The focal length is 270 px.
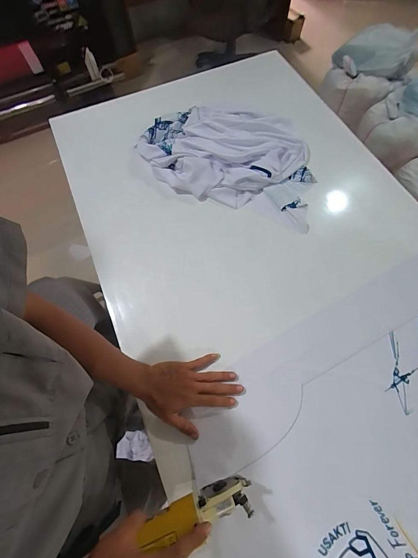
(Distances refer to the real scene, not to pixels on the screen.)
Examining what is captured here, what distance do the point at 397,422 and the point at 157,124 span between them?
34.13 inches

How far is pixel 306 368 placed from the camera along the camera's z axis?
0.526m

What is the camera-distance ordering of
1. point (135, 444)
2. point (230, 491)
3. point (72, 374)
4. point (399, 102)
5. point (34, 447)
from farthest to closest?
point (135, 444) > point (399, 102) > point (230, 491) > point (72, 374) > point (34, 447)

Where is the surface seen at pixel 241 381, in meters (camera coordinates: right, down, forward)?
(0.063, 0.202, 0.525)

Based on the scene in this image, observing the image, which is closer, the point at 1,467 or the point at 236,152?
the point at 1,467

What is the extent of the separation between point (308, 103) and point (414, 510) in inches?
40.69

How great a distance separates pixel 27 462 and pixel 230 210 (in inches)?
23.93

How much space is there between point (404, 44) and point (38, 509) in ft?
5.557

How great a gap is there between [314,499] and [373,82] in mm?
1423

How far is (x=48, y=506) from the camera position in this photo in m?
0.294

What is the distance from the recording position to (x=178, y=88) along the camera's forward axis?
848 millimetres

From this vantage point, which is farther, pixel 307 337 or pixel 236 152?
pixel 236 152

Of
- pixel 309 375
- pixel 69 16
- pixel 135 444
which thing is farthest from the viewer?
pixel 69 16

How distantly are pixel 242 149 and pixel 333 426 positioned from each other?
2.192 ft

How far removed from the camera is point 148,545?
1.176 feet

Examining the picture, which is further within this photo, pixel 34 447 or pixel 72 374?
pixel 72 374

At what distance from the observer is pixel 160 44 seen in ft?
6.727

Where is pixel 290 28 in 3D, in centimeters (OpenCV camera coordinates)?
(58.4, -179.8, 194.8)

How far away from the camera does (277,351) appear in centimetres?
53.6

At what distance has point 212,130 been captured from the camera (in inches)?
28.31

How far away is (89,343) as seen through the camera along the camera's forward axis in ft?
1.382

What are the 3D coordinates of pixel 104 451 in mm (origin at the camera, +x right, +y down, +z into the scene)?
(-175, 290, 446)

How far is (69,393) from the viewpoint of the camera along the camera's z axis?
12.38 inches
